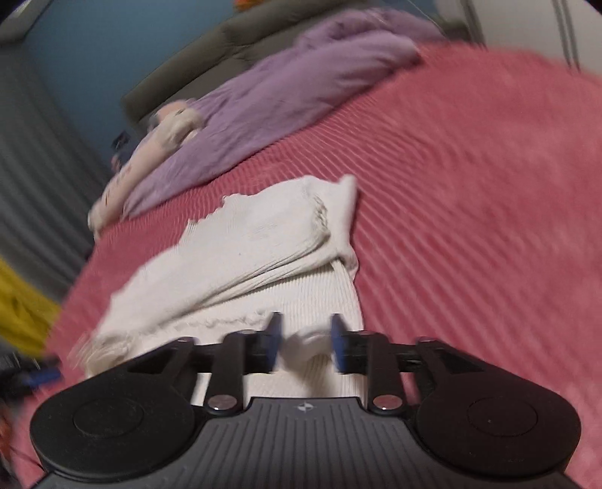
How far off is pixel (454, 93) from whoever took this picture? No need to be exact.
42 centimeters.
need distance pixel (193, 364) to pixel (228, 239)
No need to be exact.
30 centimeters.
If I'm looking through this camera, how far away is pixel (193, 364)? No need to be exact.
8 centimeters.
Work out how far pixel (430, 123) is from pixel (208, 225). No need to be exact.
39 centimeters.
